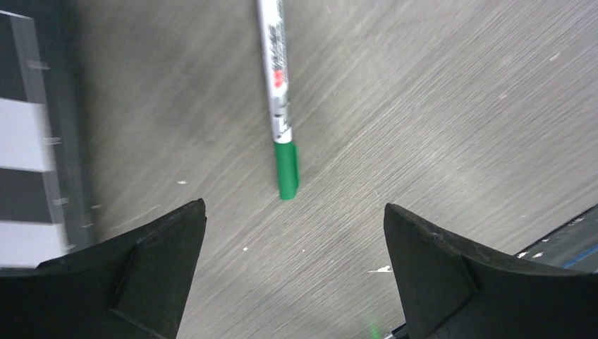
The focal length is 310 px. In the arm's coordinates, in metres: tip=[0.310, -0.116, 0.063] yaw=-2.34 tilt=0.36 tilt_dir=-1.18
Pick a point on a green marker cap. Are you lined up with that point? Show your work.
Green marker cap: at (285, 150)
Where the gripper would land: (283, 162)
Offset right in the image ≈ 0.001 m
Offset up in the image ≈ 0.008 m
Image right, in the arm's axes = (cos(yaw), sin(yaw)) = (cos(-2.34), sin(-2.34)) = (-0.696, -0.718)
Image up, in the arm's axes = (-sin(yaw), cos(yaw)) = (0.718, -0.696)
Move = offset right × image right + offset up × image up = 0.001 × (-0.696, -0.718) + 0.008 × (0.718, -0.696) = (0.005, -0.006) m
New position = tip + move = (0.310, -0.116) + (0.005, -0.006) = (0.315, -0.122) m
Distance to move = √(0.005² + (-0.006)²) = 0.008 m
Lined up (within 0.02 m)? 0.008 < 0.02, so yes
